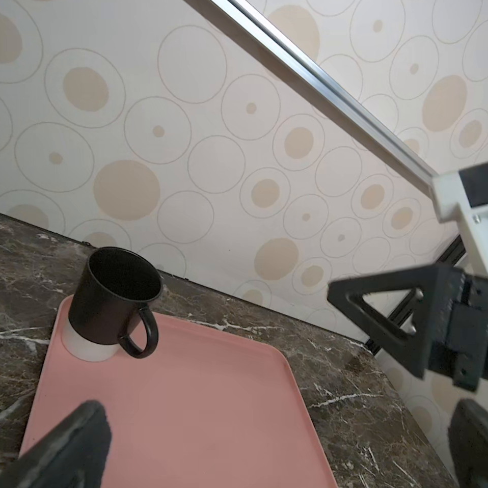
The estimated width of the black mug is 8.0 centimeters.
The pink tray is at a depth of 39.8 centimeters.
